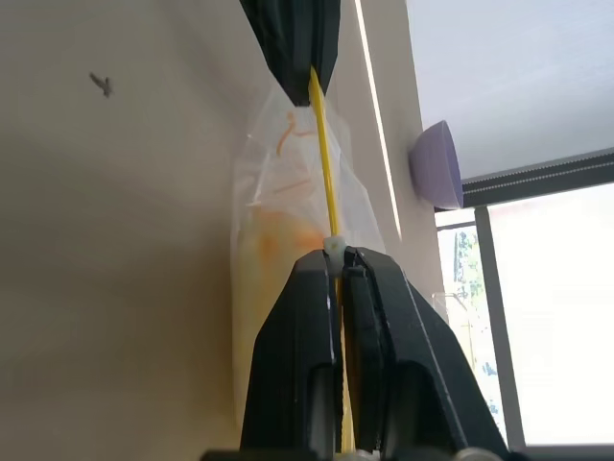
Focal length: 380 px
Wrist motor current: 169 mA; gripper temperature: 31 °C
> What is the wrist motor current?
The wrist motor current is 169 mA.
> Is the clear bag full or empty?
Has something inside
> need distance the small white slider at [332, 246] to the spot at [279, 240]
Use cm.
Around 5.3 centimetres, point to point.
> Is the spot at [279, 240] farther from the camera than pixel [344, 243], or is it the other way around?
The more distant is the spot at [279, 240].
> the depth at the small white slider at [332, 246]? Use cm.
Maybe 9.6 centimetres.
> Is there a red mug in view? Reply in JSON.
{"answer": "no"}
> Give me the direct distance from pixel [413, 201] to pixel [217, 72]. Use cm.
Close to 42.2 centimetres.
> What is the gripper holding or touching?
The gripper's fingers are at a small white slider on a yellow strip along the top of a clear plastic bag.
